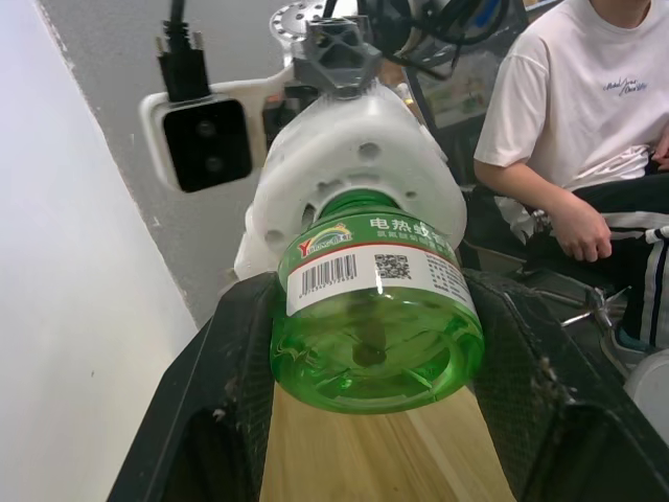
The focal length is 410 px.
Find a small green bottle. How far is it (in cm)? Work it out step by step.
Position in the image: (377, 332)
Edges: (285, 294), (476, 314)
Apparent size = √((476 - 285)² + (314 - 294)²) = 192 px
Physical size ≈ 3.5 cm
Distance from the camera = focal length · physical size / apparent size = 410 · 3.5 / 192 = 7.5 cm
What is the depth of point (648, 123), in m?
0.906
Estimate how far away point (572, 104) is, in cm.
87.8
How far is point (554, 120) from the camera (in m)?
0.889
